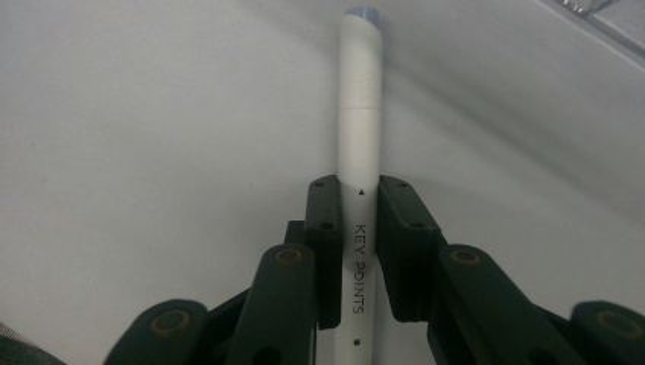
- is the camera less than 10 cm away from the white marker at (x=359, y=137)
A) No
B) Yes
- B
- What's the depth to the spot at (x=590, y=311)?
A) 2.5 cm
B) 5.4 cm
C) 11.6 cm
- B
- From where this photo was taken, how far away is the spot at (x=431, y=241)?
A) 1.0 cm
B) 2.0 cm
C) 3.7 cm
D) 7.0 cm
- D
- Judging from the image, how far is the white marker at (x=359, y=137) from the spot at (x=73, y=300)?
A) 12.1 cm
B) 24.2 cm
- A
- How much further away from here is the spot at (x=73, y=300) than the spot at (x=324, y=187)?
A) 3.4 cm
B) 1.7 cm
- A
